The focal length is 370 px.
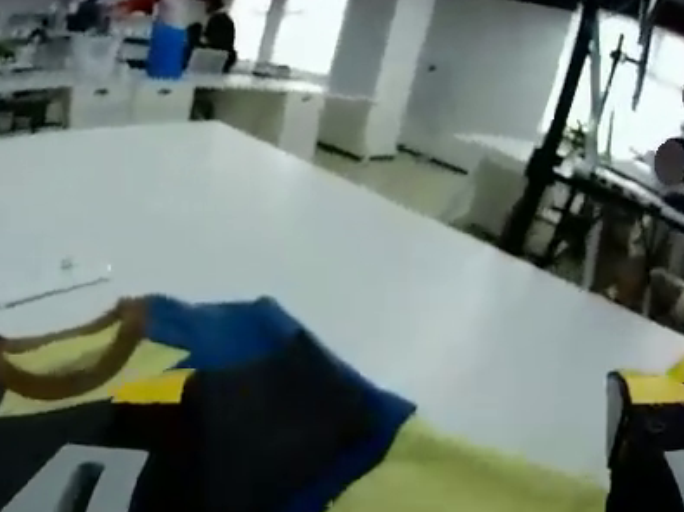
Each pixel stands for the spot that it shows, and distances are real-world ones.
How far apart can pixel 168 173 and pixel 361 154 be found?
3.672m

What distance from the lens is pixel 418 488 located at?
0.167 meters

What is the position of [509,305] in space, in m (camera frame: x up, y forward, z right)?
(-0.055, 0.357, 0.174)

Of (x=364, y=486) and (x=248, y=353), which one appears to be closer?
(x=364, y=486)

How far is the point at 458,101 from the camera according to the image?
428.5 cm

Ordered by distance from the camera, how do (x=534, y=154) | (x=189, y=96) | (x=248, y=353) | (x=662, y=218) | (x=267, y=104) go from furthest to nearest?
(x=267, y=104) → (x=189, y=96) → (x=534, y=154) → (x=662, y=218) → (x=248, y=353)

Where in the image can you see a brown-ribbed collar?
(66, 343)

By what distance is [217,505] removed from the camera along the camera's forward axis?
13.9 cm

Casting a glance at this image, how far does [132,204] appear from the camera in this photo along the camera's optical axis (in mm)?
398

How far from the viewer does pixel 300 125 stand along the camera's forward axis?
2.809 m

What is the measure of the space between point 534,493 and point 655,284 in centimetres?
144.6

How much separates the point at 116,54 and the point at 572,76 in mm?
2155

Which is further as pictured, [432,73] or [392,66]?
[432,73]

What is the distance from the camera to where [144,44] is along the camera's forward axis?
4.470m

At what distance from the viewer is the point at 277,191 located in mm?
532

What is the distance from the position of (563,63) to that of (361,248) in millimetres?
4482

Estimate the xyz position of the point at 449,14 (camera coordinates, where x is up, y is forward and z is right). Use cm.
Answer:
(323.6, 401.3, 133.7)

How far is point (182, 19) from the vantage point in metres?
4.565
